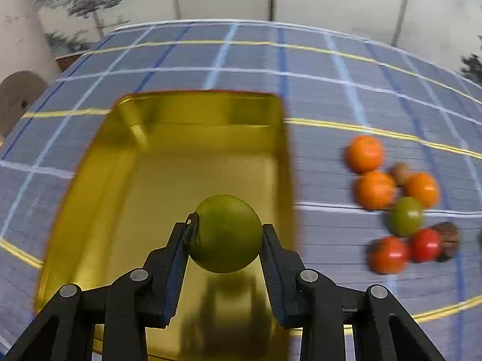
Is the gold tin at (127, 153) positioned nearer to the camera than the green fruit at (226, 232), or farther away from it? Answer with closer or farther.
Farther.

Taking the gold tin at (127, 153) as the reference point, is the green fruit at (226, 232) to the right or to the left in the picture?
Right.

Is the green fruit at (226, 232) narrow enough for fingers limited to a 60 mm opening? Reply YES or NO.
YES.

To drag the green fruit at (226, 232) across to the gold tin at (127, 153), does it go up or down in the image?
Up.

